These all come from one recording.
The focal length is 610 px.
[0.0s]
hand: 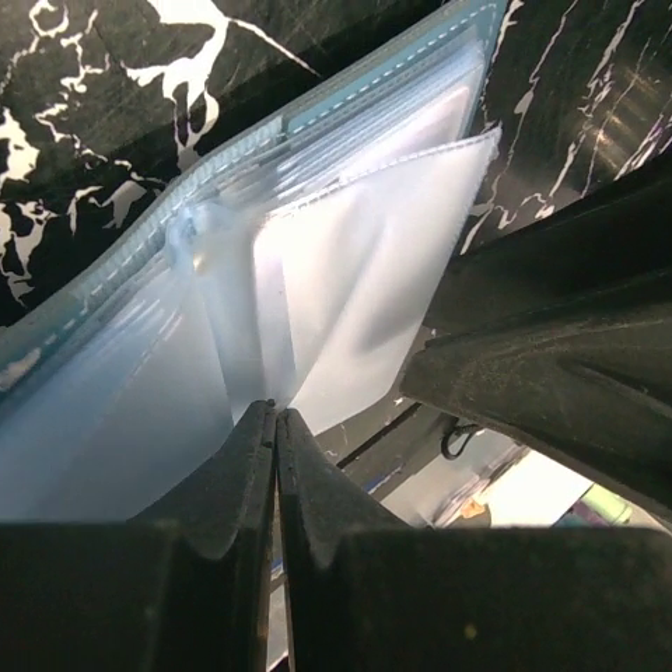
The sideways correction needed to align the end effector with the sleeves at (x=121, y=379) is 3 cm left.
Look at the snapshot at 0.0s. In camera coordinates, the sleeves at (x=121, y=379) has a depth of 12 cm.
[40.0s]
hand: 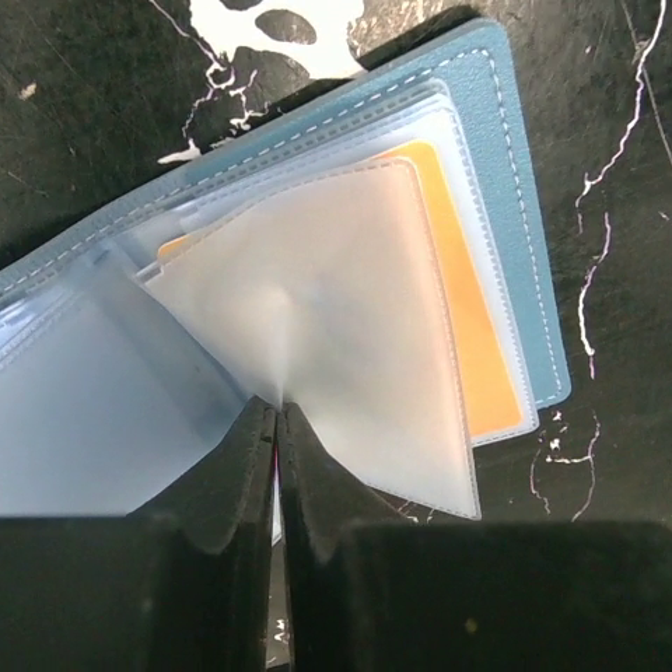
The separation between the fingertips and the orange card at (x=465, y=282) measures 6 cm.
